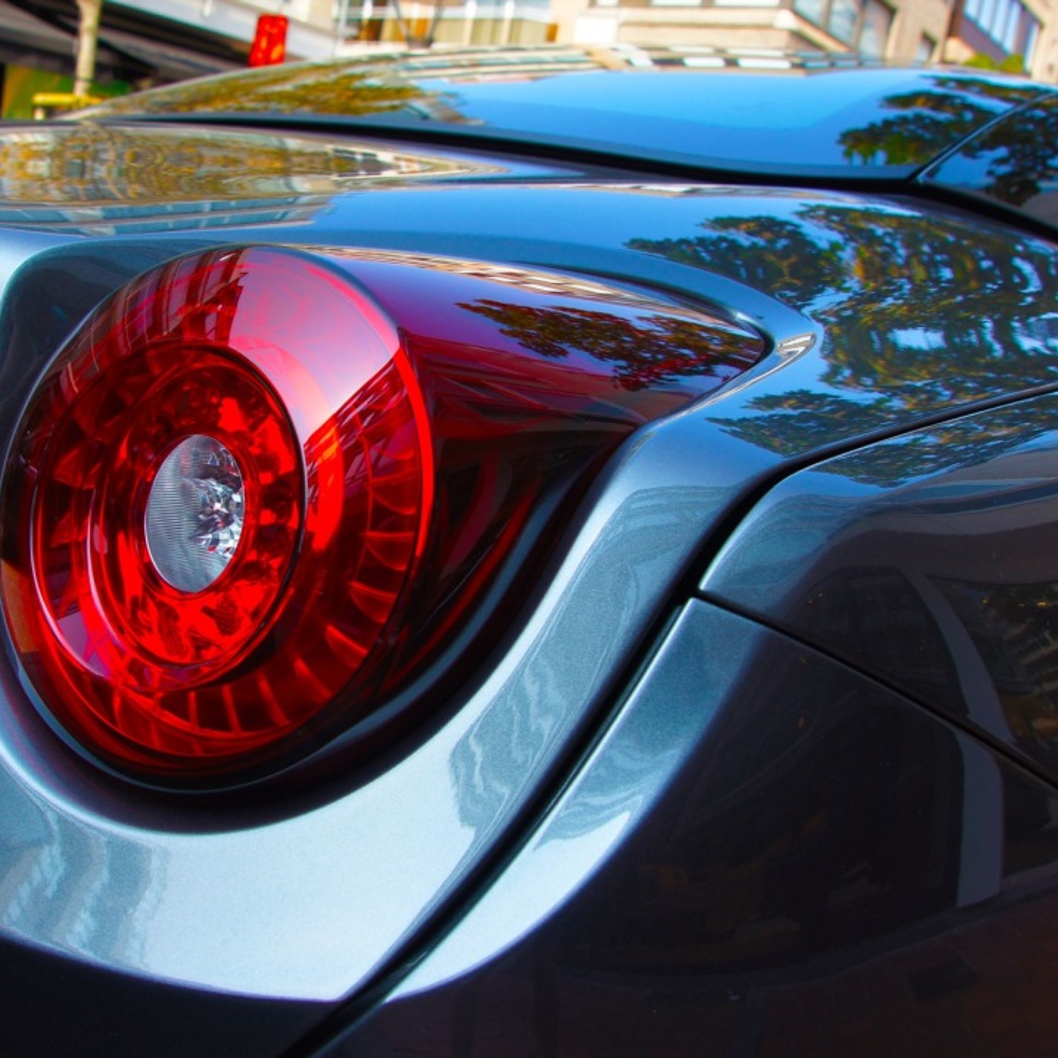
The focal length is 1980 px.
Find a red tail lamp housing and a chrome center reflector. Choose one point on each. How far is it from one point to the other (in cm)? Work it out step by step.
Red tail lamp housing: at (305, 485), depth ≈ 71.0 cm
Chrome center reflector: at (195, 513), depth ≈ 73.8 cm
Offset across the image ≈ 4.3 cm
Depth offset = 73.8 − 71.0 = 2.8 cm
Total distance = √(offset across the image² + depth offset²) = √(4.3² + 2.8²) = 5.1 cm
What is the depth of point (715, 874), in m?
0.678
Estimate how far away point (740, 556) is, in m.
0.696
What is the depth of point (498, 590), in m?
0.711
